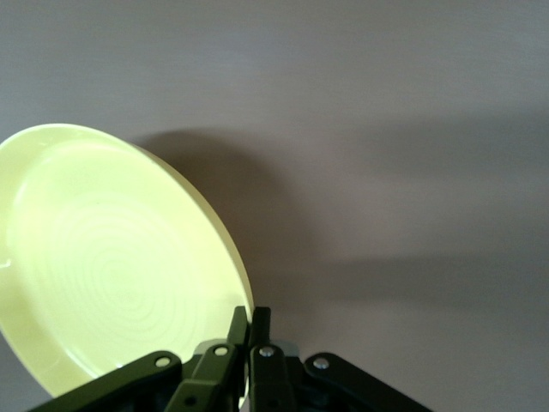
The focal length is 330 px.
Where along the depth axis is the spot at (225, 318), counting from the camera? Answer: about 7.0 inches
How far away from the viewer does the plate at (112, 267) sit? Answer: about 7.7 inches
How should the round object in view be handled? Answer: It should be gripped firmly but gently by its rim and kept steady so that it does not slip.
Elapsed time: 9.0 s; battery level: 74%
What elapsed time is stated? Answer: 9.0 s
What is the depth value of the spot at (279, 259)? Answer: about 8.4 inches
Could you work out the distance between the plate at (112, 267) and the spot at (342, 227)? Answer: about 5.5 inches
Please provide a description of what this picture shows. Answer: A black gripper is at the edge of a pale yellow-green plate, which casts a shadow on a plain grey surface.
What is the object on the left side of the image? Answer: It is a pale yellow-green plate.
